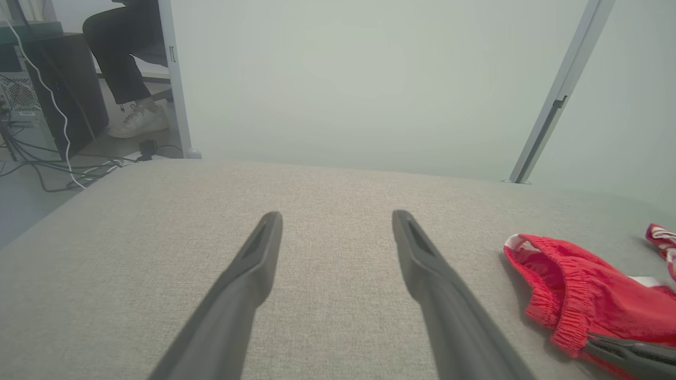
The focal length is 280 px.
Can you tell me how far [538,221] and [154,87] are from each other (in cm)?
192.6

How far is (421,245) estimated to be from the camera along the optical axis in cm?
8.8

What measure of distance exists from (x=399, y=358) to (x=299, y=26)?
694mm

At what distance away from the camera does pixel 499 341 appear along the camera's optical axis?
0.185ft

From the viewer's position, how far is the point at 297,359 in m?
0.201

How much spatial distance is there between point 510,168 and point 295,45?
0.721m

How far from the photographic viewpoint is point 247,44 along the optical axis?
67.4 cm

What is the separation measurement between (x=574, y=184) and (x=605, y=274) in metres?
0.856

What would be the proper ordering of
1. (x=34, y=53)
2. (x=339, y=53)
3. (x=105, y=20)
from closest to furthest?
(x=339, y=53) < (x=34, y=53) < (x=105, y=20)

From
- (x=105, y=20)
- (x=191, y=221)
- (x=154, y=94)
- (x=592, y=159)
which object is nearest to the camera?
(x=191, y=221)

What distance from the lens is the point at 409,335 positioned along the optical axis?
22.3 centimetres

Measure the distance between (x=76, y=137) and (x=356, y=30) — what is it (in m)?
1.374

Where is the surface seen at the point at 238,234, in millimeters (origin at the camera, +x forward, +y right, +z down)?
(305, -110, 50)

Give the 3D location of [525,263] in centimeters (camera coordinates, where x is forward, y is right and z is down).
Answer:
(27.8, 19.3, 7.6)

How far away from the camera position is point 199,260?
10.61 inches

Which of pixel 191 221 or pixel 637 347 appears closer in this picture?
pixel 637 347

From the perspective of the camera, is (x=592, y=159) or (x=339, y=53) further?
(x=592, y=159)

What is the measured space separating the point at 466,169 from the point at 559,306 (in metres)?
0.677

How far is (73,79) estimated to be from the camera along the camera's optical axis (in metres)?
1.199

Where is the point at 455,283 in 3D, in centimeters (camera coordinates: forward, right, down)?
(7.1, 3.0, 2.5)

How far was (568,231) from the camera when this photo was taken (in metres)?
0.377

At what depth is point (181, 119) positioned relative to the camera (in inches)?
30.12
